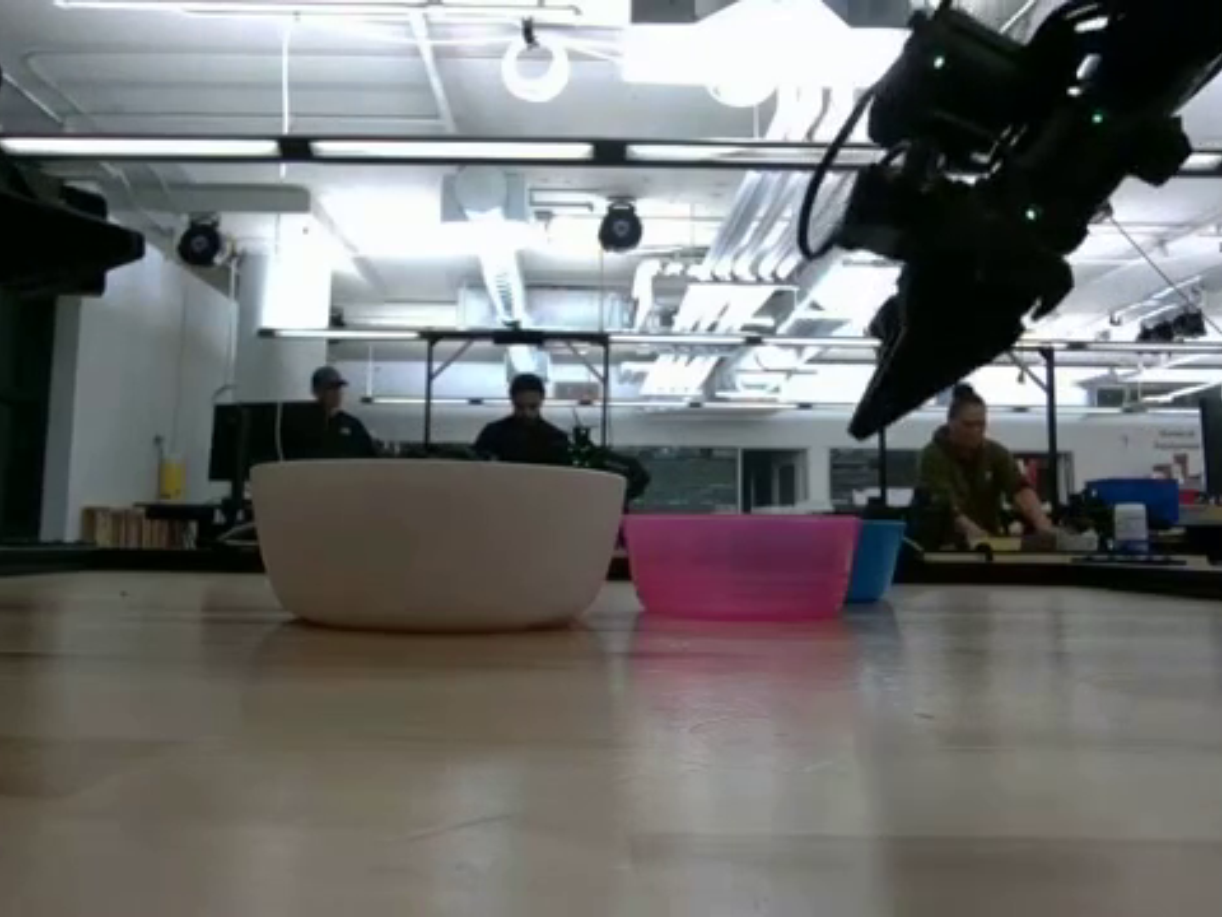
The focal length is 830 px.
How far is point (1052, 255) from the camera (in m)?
0.356
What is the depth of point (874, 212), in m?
0.439
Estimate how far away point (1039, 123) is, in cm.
43.3
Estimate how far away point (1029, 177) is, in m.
0.423
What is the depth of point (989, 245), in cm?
36.1
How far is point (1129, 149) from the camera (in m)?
0.422
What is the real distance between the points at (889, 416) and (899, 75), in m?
0.189
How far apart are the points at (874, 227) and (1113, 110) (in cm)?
12.4
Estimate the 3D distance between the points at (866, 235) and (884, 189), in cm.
4.1
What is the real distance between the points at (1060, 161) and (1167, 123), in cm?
5.7
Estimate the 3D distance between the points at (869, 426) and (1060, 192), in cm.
14.9
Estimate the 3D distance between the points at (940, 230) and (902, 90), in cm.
13.5
